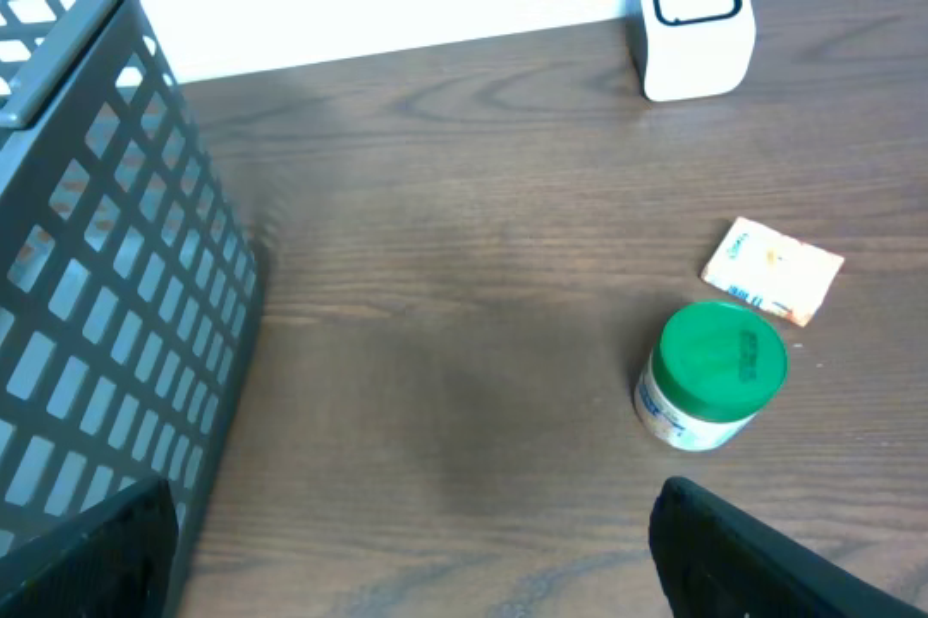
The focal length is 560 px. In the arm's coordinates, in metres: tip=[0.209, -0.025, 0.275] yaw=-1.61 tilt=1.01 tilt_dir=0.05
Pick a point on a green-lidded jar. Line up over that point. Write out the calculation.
Green-lidded jar: pixel (712, 378)
Going straight down, the gripper lands at: (476, 610)
Offset right in the picture ≈ 0.138 m
Offset up in the picture ≈ 0.106 m
Picture right, in the arm's axes = (cos(yaw), sin(yaw)) = (cos(-1.61), sin(-1.61)) = (-0.039, -0.999)
Picture up, in the arm's axes = (-sin(yaw), cos(yaw)) = (0.999, -0.039)
Move = offset right × picture right + offset up × picture up = 0.138 × (-0.039, -0.999) + 0.106 × (0.999, -0.039) = (0.101, -0.142) m
Target = tip + move = (0.209, -0.025) + (0.101, -0.142) = (0.310, -0.167) m
Distance to move = √(0.101² + (-0.142)²) = 0.174 m
Lined up before moving (within 0.02 m)? 0.174 ≥ 0.02, so no
